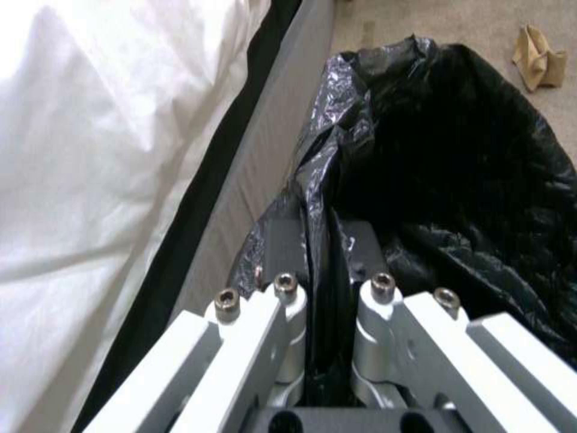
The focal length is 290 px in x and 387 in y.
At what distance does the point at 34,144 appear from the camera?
201mm

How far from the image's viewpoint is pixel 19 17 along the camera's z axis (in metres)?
0.195

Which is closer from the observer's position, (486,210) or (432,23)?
(486,210)

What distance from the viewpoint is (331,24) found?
114.0 cm

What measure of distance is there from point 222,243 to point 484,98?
16.74 inches

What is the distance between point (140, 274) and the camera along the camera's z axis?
0.303 meters

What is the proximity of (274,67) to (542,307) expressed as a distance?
67.0 cm

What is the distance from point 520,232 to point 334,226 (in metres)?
0.145

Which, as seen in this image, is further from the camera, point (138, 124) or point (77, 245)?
point (138, 124)

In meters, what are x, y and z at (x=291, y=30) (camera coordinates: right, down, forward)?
(0.011, -0.400, 0.837)

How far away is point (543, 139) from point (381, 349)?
0.525ft

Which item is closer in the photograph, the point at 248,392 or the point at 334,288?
the point at 248,392

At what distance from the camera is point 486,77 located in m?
0.165

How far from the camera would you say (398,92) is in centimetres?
14.8

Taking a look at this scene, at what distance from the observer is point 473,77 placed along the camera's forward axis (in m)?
0.163

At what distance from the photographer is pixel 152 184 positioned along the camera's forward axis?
11.52 inches

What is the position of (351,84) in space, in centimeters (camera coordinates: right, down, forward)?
(2.9, -4.6, 13.6)
